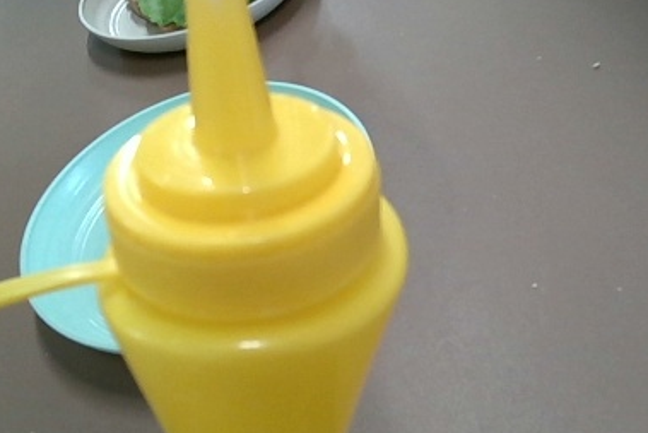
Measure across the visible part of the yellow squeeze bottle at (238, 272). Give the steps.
Actual size ≈ 3.7 cm
Edges: (112, 235), (389, 318)
Apparent size = sqrt((389 - 112)^2 + (318 - 235)^2) = 289 px
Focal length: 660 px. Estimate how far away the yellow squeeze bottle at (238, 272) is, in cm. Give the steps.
Depth = focal length * actual size / apparent size = 660 * 3.7 / 289 = 8.4 cm
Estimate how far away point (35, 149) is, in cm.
46.9
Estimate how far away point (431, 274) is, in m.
0.324
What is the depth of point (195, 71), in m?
0.081
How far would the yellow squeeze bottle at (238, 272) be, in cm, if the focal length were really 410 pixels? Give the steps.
Depth = focal length * actual size / apparent size = 410 * 3.7 / 289 = 5.2 cm
